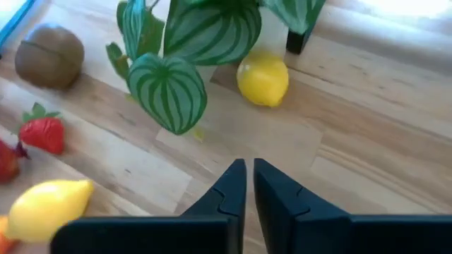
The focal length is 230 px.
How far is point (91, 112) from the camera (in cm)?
23.3
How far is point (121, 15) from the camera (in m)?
0.186
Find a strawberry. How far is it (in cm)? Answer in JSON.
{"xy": [44, 132], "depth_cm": 20.5}
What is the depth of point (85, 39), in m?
0.268
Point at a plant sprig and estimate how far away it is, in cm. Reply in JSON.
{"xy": [185, 42], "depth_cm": 16.3}
